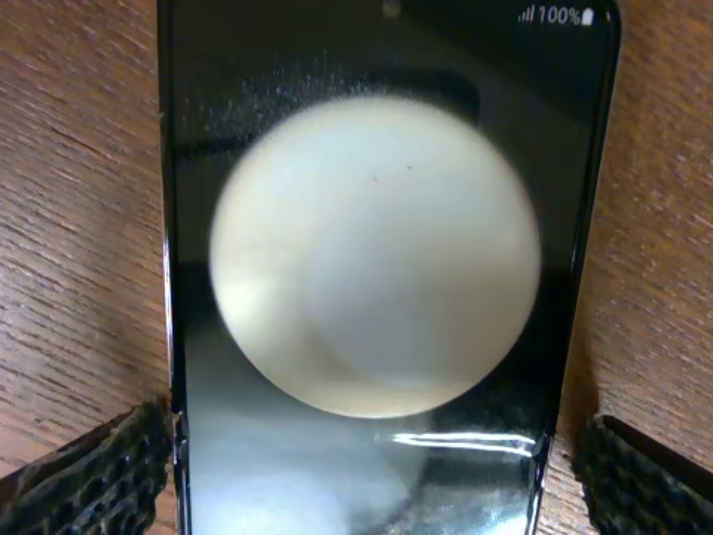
Input: Is it the spot at (204, 27) or the spot at (95, 360) that's closer to the camera? Tell me briefly.
Output: The spot at (204, 27), by the look of it.
Input: How far into the scene is the spot at (413, 213), counting from the camera? Tell me briefly.
Output: Maybe 0.078 meters.
Input: The spot at (679, 26) from the spot at (407, 67), distance? Tell me briefly.
Output: Estimated: 0.052 meters.
Input: distance camera the spot at (77, 442)
Tell me briefly.
Output: 0.079 meters, roughly.
Input: Say how far the spot at (95, 360) is from the spot at (115, 404). Tell me briefly.
Output: Around 0.010 meters, point to point.
Input: Please determine how far apart the spot at (77, 442) and the spot at (413, 213) are. Tell me briefly.
Output: Roughly 0.065 meters in a straight line.
Input: How far does the spot at (407, 67) lie from the point of view of this shot? Tell me briefly.
Output: Depth: 0.076 meters.
Input: Could you check which is nearer to the camera, the spot at (115, 404) or the spot at (679, 26)? Tell me briefly.
Output: Going with the spot at (679, 26).
